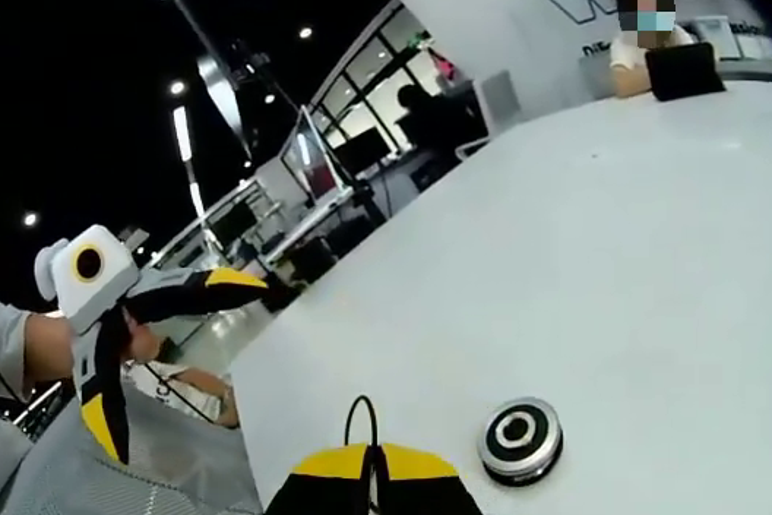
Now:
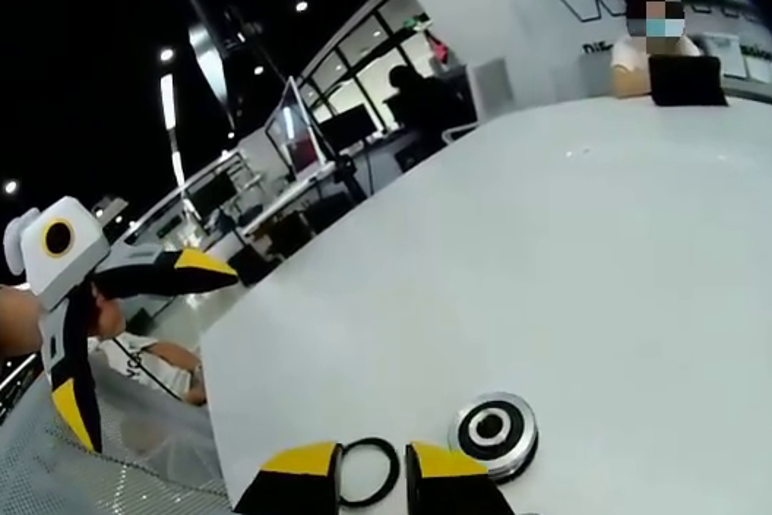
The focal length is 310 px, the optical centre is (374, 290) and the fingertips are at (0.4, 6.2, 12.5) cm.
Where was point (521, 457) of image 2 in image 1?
[546, 458]
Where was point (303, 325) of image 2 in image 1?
[332, 344]
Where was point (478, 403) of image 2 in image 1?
[505, 407]
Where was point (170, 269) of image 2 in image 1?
[201, 288]
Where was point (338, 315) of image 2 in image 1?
[366, 332]
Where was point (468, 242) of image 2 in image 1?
[487, 255]
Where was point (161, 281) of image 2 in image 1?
[192, 302]
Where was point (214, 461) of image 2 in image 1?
[248, 483]
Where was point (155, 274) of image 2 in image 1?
[186, 294]
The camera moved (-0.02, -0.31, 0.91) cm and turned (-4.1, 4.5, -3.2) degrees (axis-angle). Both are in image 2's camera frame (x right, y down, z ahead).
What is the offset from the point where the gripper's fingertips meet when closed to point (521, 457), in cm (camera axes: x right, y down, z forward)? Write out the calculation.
In image 1: (546, 458)
Lens distortion: too large to triangulate
Depth by eye ~ 10.9 cm
Right of the camera ~ 6.3 cm
Down from the camera ~ 7.2 cm
Offset = (right, down, depth) - fingertips = (6.3, 7.2, 10.9) - (0.4, 6.2, 12.5) = (5.9, 1.0, -1.6) cm
If I closed now, would that point be between the fingertips? no
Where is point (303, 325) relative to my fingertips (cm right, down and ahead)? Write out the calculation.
In image 1: (332, 344)
Lens distortion: small
With the camera's turn undone = (332, 344) rotated by (4.1, -4.5, 3.2) degrees = (305, 319)
Shift in y = 319 - 325 = -6 px, too small to triangulate
Depth by eye ~ 35.1 cm
Right of the camera ~ -8.3 cm
Down from the camera ~ 4.1 cm
Offset = (right, down, depth) - fingertips = (-8.3, 4.1, 35.1) - (0.4, 6.2, 12.5) = (-8.7, -2.1, 22.6) cm
If I closed now, would that point be between the fingertips? no
